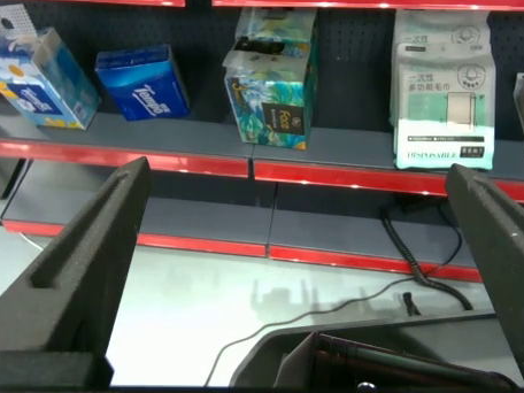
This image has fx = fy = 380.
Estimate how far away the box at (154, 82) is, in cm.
74.5
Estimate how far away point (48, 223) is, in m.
1.187
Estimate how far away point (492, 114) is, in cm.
68.8
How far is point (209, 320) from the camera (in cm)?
113.7
